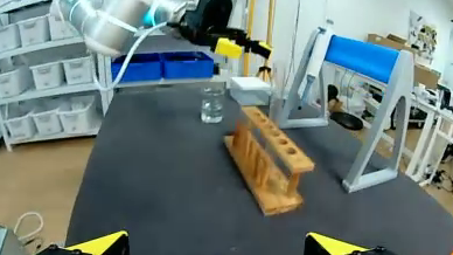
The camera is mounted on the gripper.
Suppose the white box at pixel <46, 74> and a cup placed at the exact middle of the image trade positions. Which way does the cup travel, left or right?
left
If the wrist turned the camera away from the white box at pixel <46, 74>, would it be turning left or right?
right
